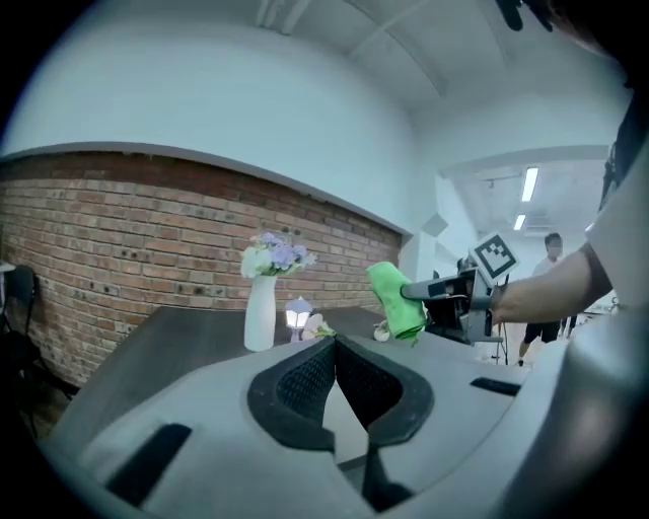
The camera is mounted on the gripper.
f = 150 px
**Question:** Depth of the cloth from the viewer in m?
**Answer:** 0.257 m

**Question:** distance from the spot at pixel (416, 228) to the spot at pixel (403, 208) in m?
**Answer:** 0.259 m

